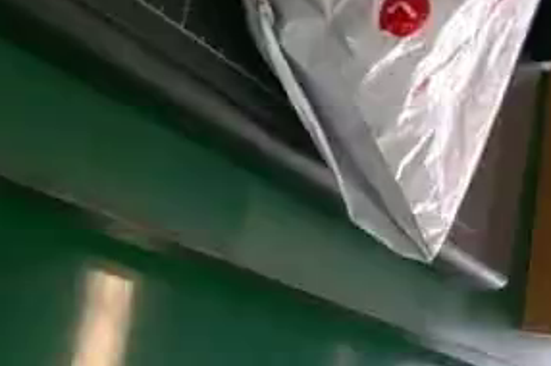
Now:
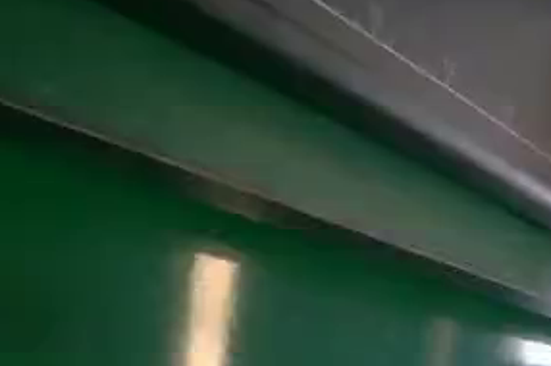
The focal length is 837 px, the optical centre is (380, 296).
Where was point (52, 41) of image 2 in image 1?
out of view
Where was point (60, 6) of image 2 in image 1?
out of view
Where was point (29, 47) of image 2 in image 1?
out of view
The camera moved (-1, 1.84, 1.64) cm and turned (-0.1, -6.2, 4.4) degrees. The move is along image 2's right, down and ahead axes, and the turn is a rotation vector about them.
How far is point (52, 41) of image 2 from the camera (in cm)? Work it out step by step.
In image 1: out of view, so can't triangulate
Estimated depth ≈ 24.8 cm
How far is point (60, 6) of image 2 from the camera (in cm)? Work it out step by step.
In image 1: out of view, so can't triangulate
Estimated depth ≈ 24.9 cm
